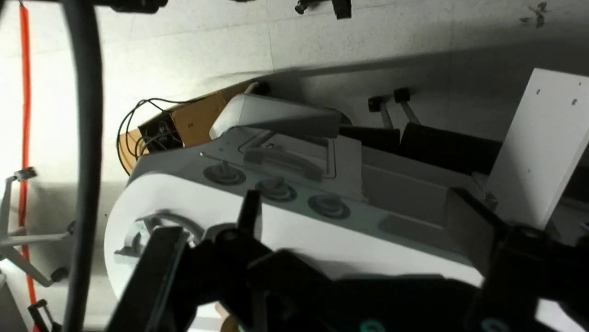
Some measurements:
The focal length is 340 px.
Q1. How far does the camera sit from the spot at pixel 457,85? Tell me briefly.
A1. Maybe 114 cm.

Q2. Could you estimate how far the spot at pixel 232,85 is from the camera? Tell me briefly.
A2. Around 128 cm.

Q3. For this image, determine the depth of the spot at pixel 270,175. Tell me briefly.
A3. 48 cm or so.

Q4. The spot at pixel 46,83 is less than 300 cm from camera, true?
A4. yes

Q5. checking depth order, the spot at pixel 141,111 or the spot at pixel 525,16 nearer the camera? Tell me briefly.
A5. It's the spot at pixel 525,16.

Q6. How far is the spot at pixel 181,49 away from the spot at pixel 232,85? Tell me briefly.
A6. About 28 cm, straight-line.

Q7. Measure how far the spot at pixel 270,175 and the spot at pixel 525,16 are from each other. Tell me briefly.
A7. Best guess: 103 cm.

